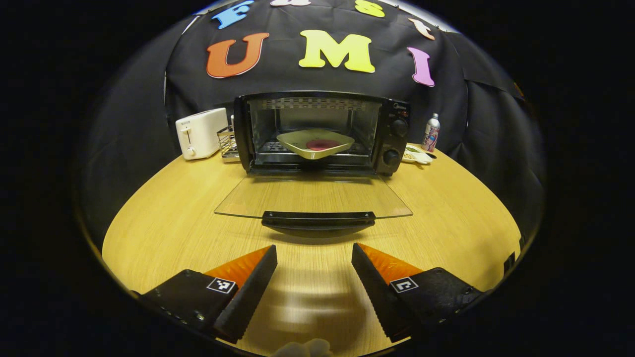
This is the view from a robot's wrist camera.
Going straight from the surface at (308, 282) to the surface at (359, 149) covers 28.9 cm.
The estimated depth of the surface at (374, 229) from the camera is 20.7 cm.
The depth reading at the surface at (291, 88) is 51.3 cm.
